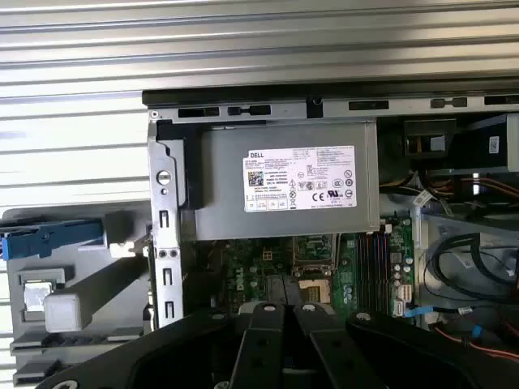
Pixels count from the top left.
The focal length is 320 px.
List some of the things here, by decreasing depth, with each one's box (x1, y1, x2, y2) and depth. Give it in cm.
green motherboard: [218, 217, 414, 318], 36.8 cm
black cable: [430, 234, 519, 305], 36.5 cm
black cable: [380, 186, 421, 196], 36.3 cm
blue plastic latch: [0, 220, 104, 260], 24.4 cm

